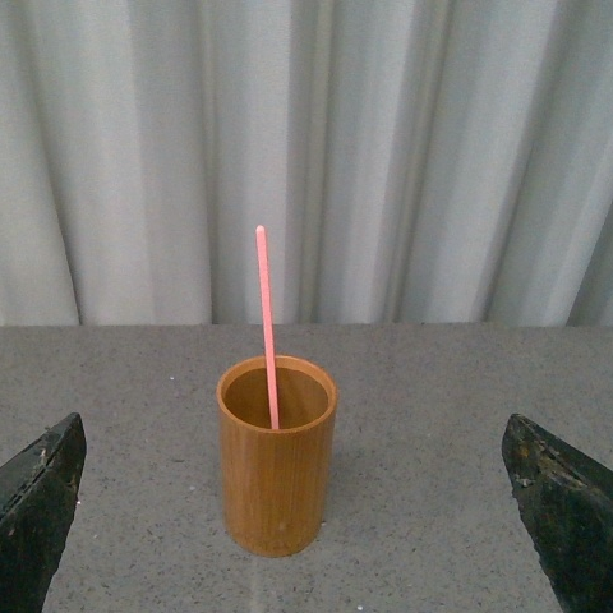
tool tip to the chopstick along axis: 24.7 centimeters.
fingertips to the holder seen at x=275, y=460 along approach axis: 16.2 centimeters.
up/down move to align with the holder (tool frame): Down by 17.9 centimeters.
